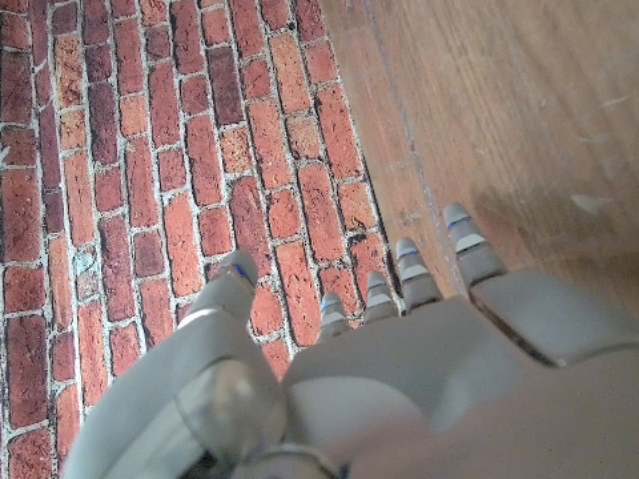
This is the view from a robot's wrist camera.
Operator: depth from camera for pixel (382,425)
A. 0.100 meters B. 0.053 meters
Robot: B
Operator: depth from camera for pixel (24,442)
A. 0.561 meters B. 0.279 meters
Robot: A
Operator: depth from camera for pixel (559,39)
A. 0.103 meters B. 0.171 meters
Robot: A
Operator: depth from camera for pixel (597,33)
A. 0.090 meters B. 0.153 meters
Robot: A
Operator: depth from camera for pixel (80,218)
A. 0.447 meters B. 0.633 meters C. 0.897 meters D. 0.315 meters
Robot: B
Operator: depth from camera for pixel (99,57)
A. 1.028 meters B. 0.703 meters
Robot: B
